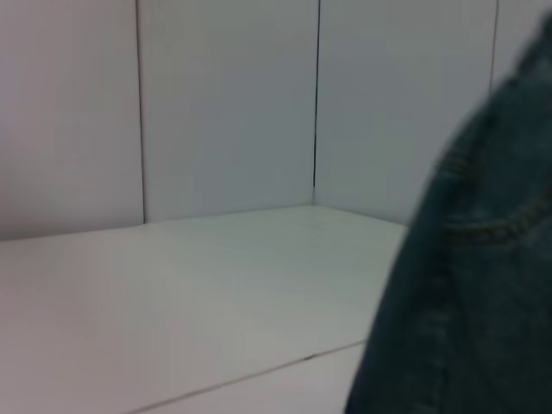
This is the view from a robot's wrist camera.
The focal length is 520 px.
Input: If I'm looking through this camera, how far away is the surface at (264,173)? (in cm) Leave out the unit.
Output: 104.9
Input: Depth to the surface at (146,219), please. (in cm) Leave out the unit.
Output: 92.8
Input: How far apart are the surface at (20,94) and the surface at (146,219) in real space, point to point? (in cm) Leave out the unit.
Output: 28.3
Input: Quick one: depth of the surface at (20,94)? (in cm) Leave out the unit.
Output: 76.6
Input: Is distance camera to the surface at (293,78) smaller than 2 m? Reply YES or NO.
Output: YES.
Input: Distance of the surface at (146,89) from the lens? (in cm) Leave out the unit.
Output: 87.7
